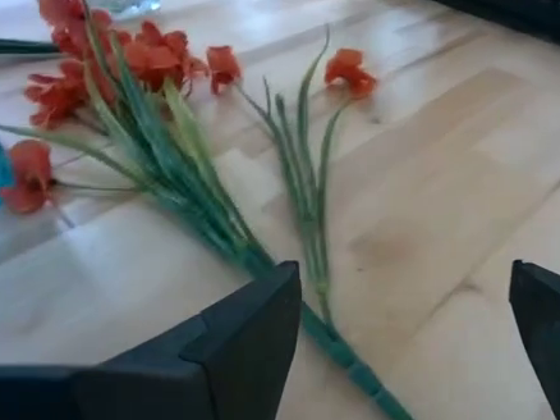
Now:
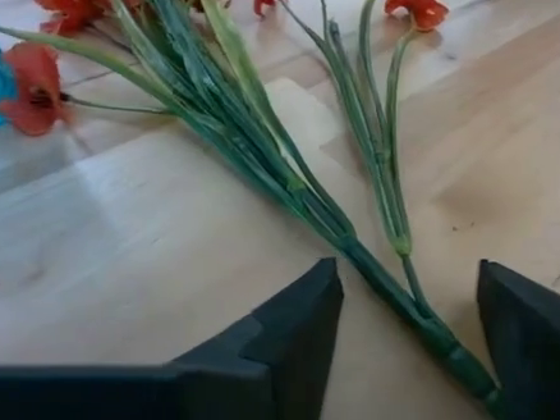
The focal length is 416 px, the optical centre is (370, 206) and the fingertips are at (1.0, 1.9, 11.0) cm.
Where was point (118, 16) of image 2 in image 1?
[97, 108]
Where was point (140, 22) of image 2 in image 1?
[115, 113]
